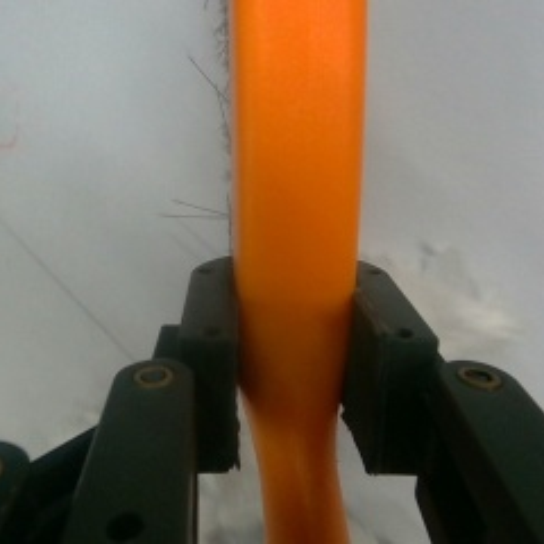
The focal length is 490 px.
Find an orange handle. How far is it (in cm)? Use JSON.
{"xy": [298, 57], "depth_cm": 7.9}
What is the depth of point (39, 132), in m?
0.185
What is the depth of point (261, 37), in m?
0.079
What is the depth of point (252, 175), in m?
0.084
